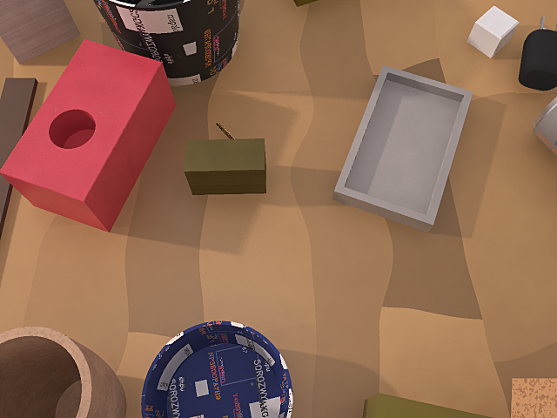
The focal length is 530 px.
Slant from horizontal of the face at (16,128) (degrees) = 0
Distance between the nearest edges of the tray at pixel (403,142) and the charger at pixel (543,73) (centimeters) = 4.2
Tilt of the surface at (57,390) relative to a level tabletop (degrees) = 77
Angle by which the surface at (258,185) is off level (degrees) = 90
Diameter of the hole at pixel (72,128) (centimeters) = 3.0
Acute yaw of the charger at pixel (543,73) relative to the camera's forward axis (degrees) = 18
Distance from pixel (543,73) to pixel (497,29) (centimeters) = 4.9
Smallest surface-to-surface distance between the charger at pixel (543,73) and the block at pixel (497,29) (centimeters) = 1.1
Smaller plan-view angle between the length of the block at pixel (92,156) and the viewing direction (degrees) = 21
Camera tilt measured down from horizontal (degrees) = 66
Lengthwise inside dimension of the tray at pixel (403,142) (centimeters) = 10.4
